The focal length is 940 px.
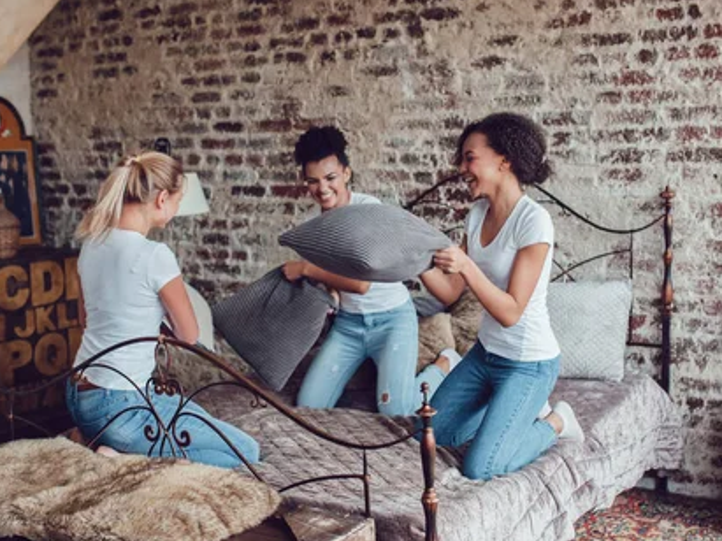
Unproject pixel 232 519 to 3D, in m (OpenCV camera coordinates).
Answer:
(-0.37, 0.72, 2.74)

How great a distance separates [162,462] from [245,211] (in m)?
3.26

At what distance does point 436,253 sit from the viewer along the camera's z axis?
344 cm

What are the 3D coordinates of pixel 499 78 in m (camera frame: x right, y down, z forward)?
(0.75, -1.04, 5.12)

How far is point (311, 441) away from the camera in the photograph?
3859 mm

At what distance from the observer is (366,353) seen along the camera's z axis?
15.1 ft

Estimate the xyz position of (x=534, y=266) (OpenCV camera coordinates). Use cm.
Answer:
(66, -2, 357)

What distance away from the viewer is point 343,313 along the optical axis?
183 inches

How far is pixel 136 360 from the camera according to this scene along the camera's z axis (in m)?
3.48

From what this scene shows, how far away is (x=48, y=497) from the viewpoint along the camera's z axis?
2767mm

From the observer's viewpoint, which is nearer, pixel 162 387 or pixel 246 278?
pixel 162 387

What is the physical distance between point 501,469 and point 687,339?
178 centimetres

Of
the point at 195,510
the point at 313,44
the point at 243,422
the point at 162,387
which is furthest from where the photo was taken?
the point at 313,44

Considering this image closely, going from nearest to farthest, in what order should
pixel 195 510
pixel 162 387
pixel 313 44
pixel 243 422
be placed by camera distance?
1. pixel 195 510
2. pixel 162 387
3. pixel 243 422
4. pixel 313 44

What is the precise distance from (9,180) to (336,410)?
12.0ft

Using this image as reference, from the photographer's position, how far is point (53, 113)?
22.5 ft

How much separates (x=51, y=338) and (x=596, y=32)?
4.02 metres

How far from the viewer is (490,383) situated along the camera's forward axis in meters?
3.83

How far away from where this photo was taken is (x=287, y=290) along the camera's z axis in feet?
14.1

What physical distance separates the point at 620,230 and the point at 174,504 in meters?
3.02

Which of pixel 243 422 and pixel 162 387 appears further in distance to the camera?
pixel 243 422

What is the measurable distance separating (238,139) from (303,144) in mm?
1675

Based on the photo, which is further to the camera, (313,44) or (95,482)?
(313,44)
